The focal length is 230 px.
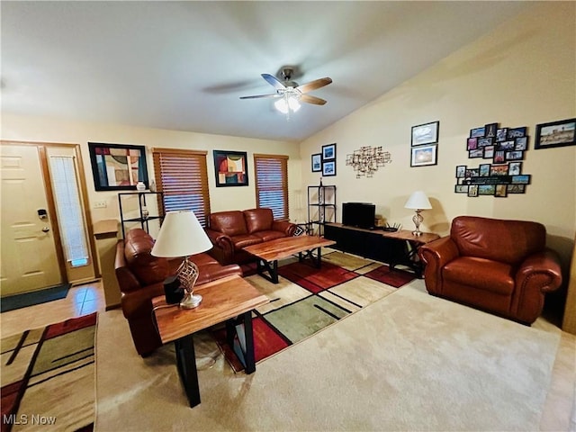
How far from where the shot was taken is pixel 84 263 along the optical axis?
11.8 feet

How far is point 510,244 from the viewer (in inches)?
105

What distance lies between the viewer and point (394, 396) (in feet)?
5.13

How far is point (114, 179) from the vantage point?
3.67 m

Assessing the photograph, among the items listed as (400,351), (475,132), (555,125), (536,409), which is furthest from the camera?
(475,132)

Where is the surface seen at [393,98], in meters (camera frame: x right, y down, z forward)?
(1.75, -1.94, 3.84)

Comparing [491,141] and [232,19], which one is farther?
[491,141]

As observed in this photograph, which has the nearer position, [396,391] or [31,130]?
[396,391]

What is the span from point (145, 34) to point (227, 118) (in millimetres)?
1901

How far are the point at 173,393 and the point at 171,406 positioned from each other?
10 cm

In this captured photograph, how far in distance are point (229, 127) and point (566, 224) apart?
4.82 m

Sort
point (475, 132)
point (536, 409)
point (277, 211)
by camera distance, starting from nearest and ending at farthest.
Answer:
point (536, 409) → point (475, 132) → point (277, 211)

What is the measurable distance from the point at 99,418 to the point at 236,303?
106 cm

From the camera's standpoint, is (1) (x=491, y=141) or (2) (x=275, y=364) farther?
(1) (x=491, y=141)

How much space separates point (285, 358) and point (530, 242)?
291cm

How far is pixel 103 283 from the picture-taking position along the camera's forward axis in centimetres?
269

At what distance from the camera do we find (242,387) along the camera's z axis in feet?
5.41

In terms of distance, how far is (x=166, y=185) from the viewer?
4133 mm

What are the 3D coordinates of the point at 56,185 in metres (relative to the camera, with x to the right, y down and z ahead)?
(-3.33, -0.43, 3.34)

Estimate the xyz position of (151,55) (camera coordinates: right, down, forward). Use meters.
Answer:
(-1.37, -1.62, 2.34)

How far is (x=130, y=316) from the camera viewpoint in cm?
183

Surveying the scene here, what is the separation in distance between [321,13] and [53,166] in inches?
158

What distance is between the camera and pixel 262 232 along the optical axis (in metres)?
4.63
